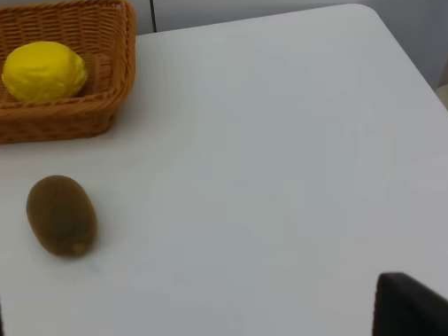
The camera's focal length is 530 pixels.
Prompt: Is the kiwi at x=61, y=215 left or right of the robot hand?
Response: Should be left.

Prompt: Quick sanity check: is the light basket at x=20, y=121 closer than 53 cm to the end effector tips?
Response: yes

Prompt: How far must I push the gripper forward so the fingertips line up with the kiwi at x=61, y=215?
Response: Around 11.3 in to go.

